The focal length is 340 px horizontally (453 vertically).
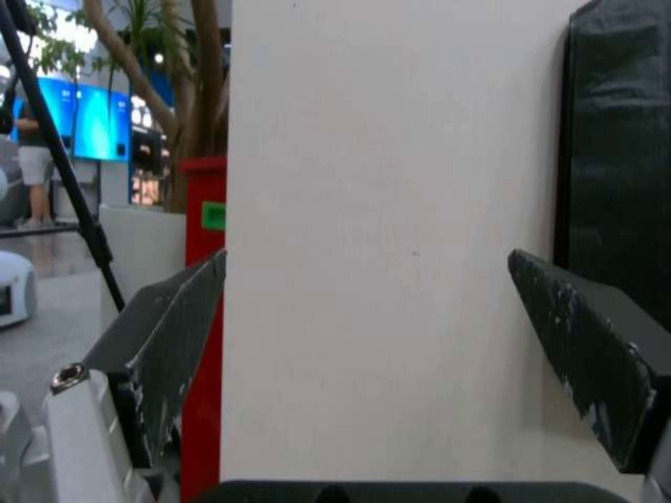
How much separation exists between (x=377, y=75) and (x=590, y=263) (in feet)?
0.936

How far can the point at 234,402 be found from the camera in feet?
1.665

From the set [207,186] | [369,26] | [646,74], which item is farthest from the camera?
[207,186]

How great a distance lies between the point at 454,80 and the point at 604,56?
0.481ft

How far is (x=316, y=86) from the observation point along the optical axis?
44.8cm

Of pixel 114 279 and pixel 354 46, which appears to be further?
pixel 114 279

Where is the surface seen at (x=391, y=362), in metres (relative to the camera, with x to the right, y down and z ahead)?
(0.072, 0.109, 0.452)

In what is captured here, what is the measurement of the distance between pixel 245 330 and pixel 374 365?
18.9 centimetres

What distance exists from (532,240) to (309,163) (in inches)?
11.23

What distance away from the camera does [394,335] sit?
448mm

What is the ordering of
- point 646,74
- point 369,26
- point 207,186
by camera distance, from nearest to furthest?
1. point 646,74
2. point 369,26
3. point 207,186

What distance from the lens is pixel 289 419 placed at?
0.490m

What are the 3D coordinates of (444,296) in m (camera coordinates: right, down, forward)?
(0.136, 0.042, 0.431)

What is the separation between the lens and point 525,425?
1.380ft

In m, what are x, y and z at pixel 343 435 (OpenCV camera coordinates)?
(0.010, 0.191, 0.473)

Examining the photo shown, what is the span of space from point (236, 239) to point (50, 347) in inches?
57.87

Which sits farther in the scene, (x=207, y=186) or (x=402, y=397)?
(x=207, y=186)

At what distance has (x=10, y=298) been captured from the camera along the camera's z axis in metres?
1.643

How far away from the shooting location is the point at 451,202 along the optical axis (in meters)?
0.420

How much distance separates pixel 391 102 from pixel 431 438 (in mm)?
330

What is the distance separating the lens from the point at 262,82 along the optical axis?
46.4cm

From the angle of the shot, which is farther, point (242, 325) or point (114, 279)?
point (114, 279)

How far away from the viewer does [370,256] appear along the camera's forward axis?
17.64 inches
